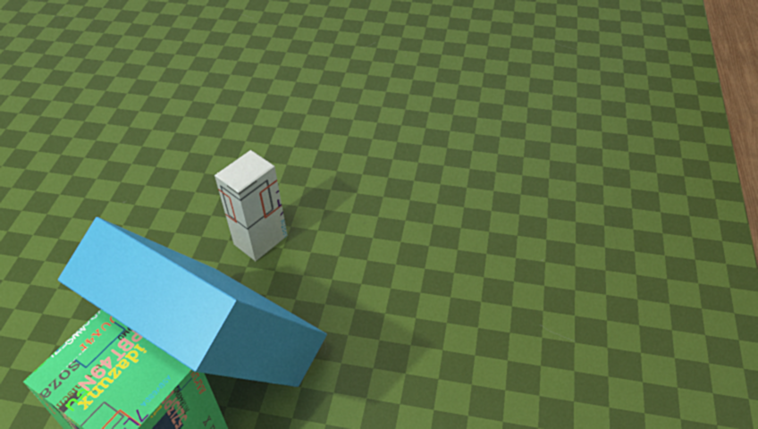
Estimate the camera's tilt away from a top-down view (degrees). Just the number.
41
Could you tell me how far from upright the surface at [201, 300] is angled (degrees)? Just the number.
63
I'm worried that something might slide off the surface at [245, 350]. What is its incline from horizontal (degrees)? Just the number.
90
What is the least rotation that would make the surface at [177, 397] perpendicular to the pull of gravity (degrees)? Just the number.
90
